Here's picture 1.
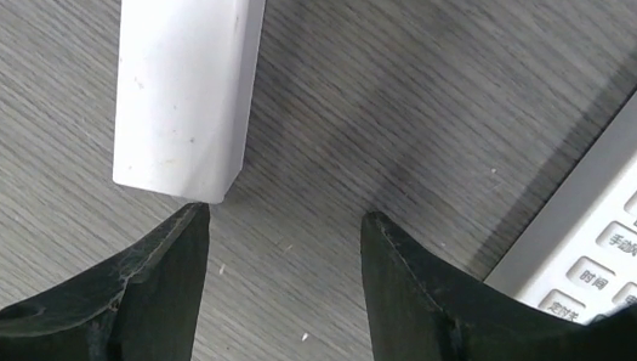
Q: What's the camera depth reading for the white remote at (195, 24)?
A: ~11.2 cm
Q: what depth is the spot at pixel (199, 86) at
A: ~11.7 cm
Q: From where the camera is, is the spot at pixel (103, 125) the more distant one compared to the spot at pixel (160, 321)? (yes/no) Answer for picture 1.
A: Yes
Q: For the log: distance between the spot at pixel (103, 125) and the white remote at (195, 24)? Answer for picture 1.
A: ~5.6 cm
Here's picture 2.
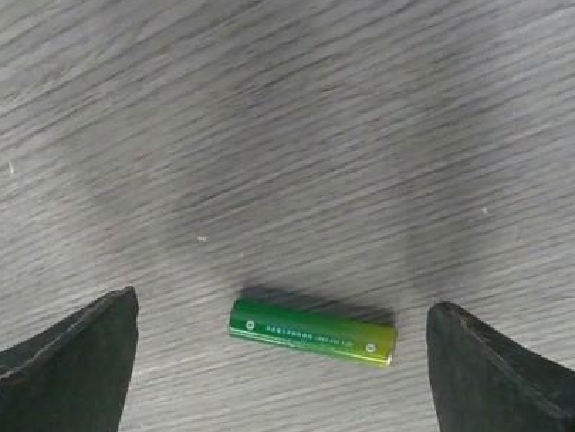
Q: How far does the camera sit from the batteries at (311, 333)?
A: ~15.7 cm
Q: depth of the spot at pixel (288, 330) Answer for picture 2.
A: ~15.8 cm
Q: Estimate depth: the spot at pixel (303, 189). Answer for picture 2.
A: ~14.8 cm
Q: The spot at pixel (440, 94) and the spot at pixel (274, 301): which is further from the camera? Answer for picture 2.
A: The spot at pixel (274, 301)
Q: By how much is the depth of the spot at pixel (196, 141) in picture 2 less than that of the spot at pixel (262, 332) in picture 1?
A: 2.4 cm
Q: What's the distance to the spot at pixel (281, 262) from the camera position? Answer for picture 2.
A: ~15.8 cm
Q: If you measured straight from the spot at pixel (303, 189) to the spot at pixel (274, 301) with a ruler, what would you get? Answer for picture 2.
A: ~3.4 cm
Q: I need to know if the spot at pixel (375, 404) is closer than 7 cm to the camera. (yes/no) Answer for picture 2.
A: No
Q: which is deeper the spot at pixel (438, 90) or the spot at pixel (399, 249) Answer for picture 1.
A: The spot at pixel (438, 90)
